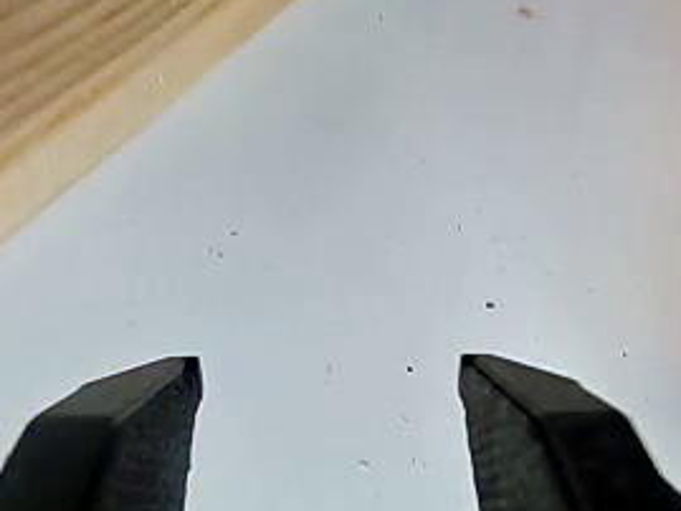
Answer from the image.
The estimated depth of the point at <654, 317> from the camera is 235mm.
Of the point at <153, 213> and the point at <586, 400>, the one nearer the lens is the point at <586, 400>.
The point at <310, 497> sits 165mm from the camera.
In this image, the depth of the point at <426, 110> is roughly 242mm.
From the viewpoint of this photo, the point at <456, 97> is 250mm away.
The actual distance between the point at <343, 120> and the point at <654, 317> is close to 111mm.
